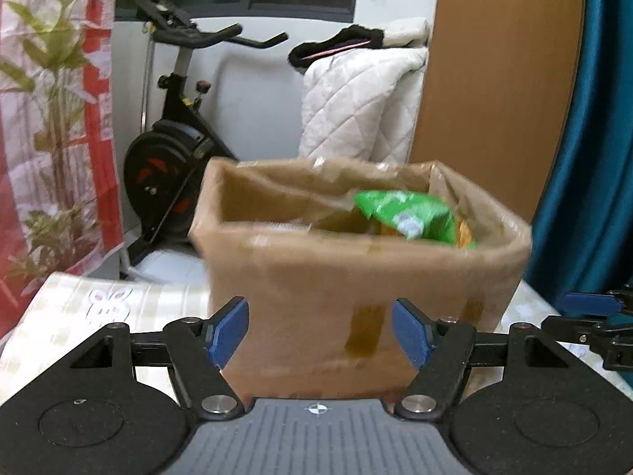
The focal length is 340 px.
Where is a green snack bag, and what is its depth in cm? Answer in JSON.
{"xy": [408, 216], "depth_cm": 29.9}
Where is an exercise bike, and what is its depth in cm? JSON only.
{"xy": [176, 135], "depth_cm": 108.1}
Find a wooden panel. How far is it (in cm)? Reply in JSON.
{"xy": [498, 53], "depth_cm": 50.5}
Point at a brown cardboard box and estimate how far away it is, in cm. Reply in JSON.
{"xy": [349, 289], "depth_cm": 21.6}
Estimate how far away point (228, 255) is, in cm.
19.1
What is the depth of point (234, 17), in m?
1.14
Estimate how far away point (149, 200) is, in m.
1.23
